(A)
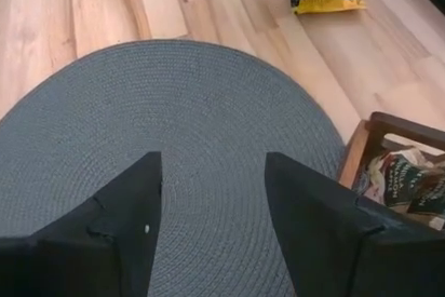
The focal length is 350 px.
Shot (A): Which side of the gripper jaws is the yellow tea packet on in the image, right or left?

Right.

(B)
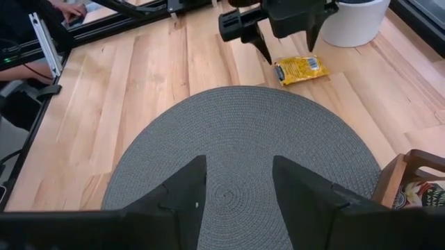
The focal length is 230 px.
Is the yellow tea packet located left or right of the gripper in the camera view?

Right.

